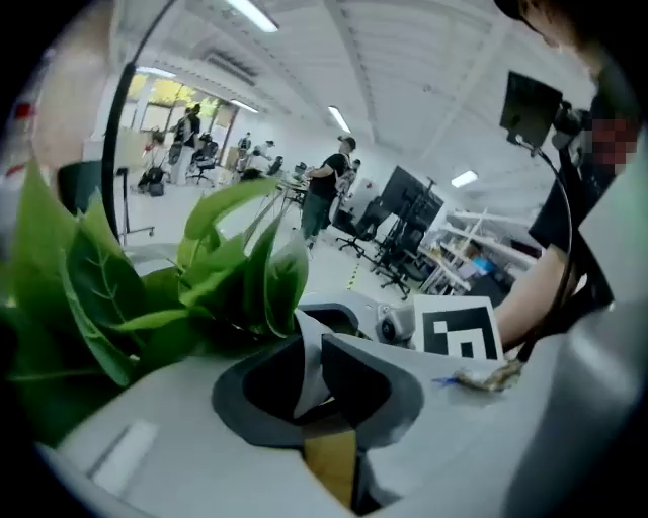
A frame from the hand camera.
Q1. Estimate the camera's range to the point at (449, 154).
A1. Around 2.359 metres.

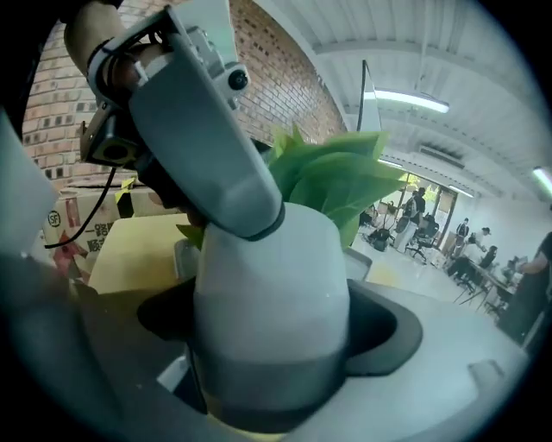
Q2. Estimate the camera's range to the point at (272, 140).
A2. Around 1.103 metres.

